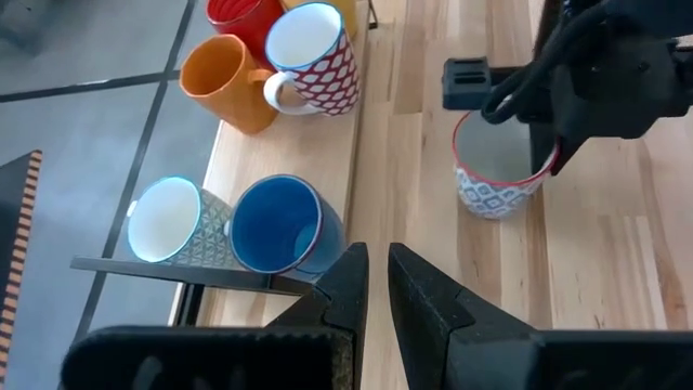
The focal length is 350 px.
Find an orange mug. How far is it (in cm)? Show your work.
Location: (210, 77)
Edges: (209, 109), (255, 63)
Size in the image = √((255 - 209)² + (109 - 63)²) = 65 px
Real size ≈ 7.3 cm
Distance from the camera = focal length · real size / size in the image = 350 · 7.3 / 65 = 39.3 cm
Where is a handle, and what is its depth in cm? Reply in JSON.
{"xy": [279, 79], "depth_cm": 35.4}
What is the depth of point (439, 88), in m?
0.455
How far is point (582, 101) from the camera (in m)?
0.184
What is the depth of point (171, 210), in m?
0.324
